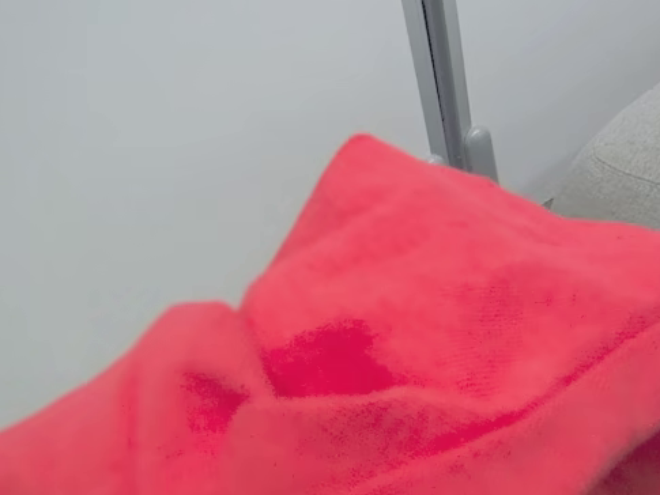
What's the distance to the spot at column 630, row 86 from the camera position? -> 95.1 centimetres
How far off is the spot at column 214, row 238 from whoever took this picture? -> 64.4 centimetres
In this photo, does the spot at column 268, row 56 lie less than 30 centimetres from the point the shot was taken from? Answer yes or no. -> no
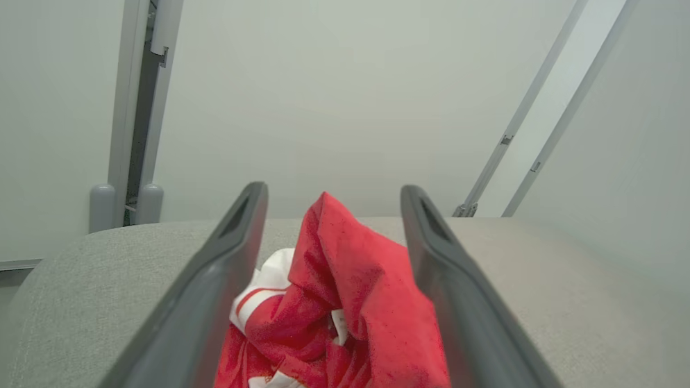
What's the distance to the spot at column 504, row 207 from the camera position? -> 112.0 centimetres
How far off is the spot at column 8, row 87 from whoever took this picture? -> 44.0 centimetres
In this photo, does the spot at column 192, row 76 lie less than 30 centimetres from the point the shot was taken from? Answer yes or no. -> no
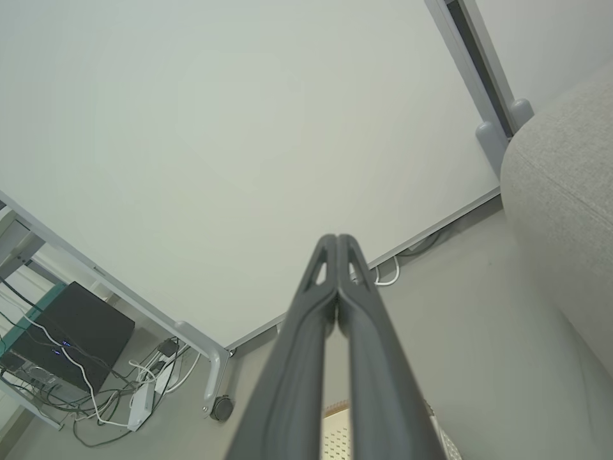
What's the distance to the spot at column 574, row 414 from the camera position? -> 38.6 centimetres
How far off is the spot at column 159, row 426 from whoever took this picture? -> 110.3 centimetres
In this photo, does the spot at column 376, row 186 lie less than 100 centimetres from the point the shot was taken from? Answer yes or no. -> yes
